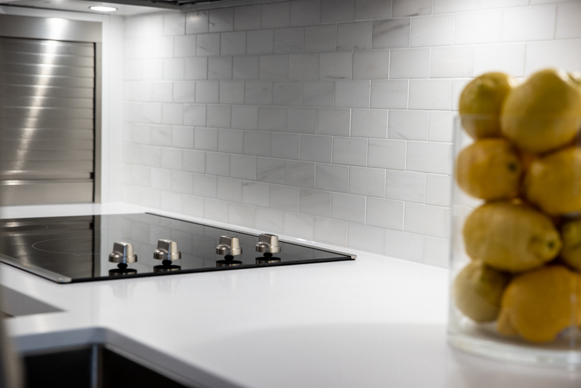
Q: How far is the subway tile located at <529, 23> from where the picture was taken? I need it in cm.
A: ~201 centimeters
